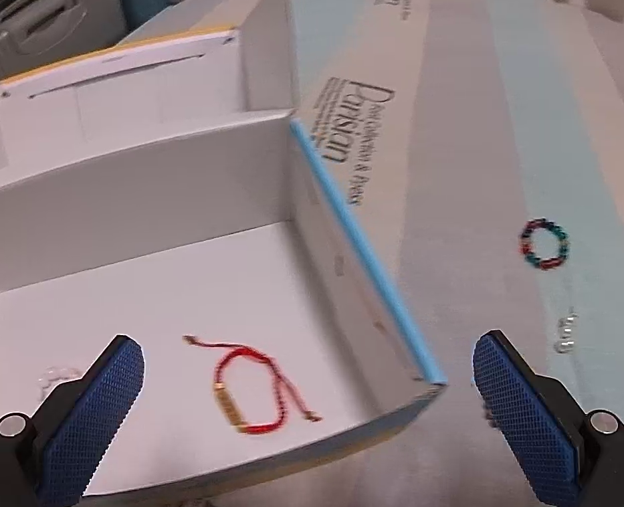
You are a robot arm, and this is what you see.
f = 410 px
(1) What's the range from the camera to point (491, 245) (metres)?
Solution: 0.388
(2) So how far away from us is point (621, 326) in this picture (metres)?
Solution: 0.326
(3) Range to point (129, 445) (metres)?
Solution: 0.260
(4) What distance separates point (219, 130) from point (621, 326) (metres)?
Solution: 0.421
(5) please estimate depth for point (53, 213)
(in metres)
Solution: 0.291
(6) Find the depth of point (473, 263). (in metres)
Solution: 0.374
